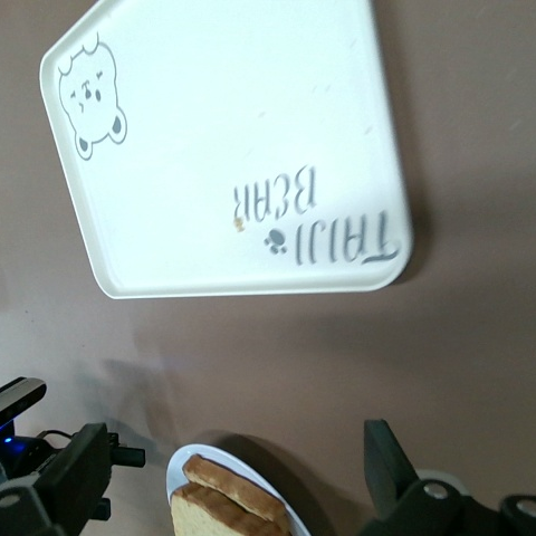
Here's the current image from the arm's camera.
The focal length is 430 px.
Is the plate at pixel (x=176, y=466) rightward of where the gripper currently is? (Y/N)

N

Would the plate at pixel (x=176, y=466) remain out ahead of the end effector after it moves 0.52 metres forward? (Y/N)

N

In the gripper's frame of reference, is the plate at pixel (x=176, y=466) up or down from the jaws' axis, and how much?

0.181 metres down

